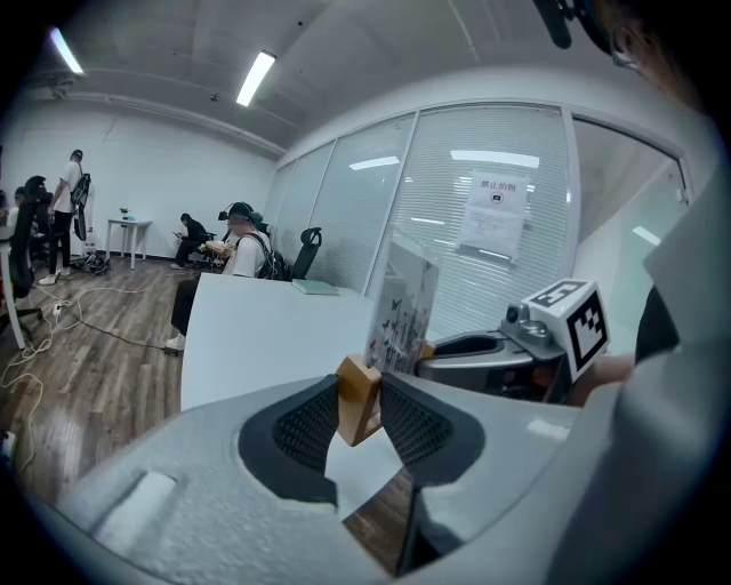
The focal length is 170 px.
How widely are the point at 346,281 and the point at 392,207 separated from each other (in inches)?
28.03

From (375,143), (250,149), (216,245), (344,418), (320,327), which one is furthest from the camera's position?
(250,149)

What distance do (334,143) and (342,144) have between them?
0.220 m

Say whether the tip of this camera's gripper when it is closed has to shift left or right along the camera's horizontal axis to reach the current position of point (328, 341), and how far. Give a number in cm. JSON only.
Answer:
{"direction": "left", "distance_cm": 11.5}

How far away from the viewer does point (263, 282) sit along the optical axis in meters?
0.864

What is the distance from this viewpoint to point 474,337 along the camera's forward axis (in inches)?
7.11

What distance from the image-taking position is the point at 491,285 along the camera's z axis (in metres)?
0.789

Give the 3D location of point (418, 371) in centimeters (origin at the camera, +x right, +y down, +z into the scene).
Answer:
(5.0, 7.3, 14.1)

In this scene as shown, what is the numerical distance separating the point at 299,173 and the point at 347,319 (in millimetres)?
2770

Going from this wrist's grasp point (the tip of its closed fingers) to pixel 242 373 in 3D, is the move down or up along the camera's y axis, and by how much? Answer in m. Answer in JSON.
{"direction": "down", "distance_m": 0.115}

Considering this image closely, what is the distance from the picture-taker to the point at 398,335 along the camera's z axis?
120 millimetres

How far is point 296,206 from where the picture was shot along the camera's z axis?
2.298m

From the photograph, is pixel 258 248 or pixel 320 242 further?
pixel 320 242

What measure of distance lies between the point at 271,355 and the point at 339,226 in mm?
1449

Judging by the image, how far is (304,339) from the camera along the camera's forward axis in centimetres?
49.1

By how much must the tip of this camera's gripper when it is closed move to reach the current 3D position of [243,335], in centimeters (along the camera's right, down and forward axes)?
(-32.7, 6.9, 29.4)

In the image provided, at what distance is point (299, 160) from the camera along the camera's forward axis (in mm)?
2483

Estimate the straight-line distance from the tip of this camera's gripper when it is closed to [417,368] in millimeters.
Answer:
54

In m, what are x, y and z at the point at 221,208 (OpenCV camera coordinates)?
(-3.035, -1.748, 2.887)

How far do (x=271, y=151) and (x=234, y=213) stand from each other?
3.412 metres

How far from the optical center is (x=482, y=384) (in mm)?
120

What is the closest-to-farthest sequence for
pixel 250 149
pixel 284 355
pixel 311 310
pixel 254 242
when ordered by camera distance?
1. pixel 284 355
2. pixel 311 310
3. pixel 254 242
4. pixel 250 149

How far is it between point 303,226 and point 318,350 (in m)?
1.990

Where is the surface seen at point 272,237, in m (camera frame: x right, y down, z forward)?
(-1.637, -0.960, 2.862)

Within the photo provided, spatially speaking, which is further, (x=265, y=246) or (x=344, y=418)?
(x=265, y=246)

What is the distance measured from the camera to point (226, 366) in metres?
0.283
